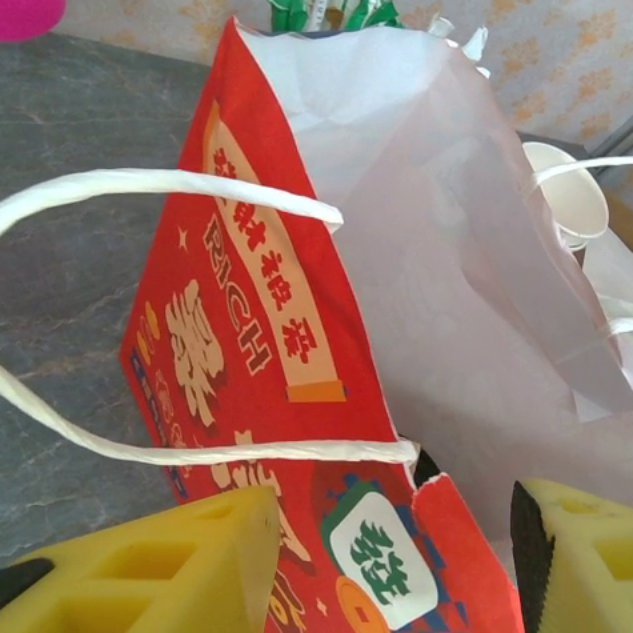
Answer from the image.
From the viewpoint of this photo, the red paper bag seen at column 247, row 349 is 186 mm away.
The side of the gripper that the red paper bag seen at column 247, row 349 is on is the left.
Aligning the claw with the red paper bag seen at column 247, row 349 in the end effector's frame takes 52 mm to the left and 20 mm down.
